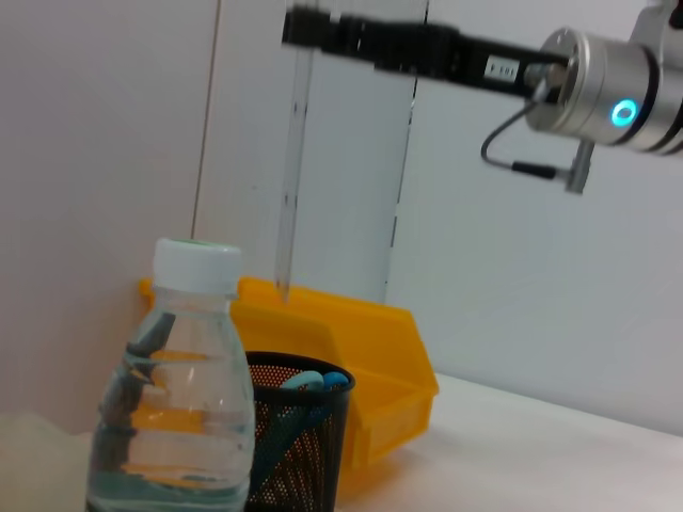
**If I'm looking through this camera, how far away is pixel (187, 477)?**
Somewhere near 229 millimetres.

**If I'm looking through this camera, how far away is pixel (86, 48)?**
Somewhere near 453 millimetres.

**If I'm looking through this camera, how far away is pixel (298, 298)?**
Somewhere near 602 millimetres.

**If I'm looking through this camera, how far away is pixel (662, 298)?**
Somewhere near 758 millimetres.

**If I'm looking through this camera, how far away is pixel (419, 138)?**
Somewhere near 896 millimetres.

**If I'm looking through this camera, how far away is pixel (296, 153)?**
Somewhere near 686 millimetres.

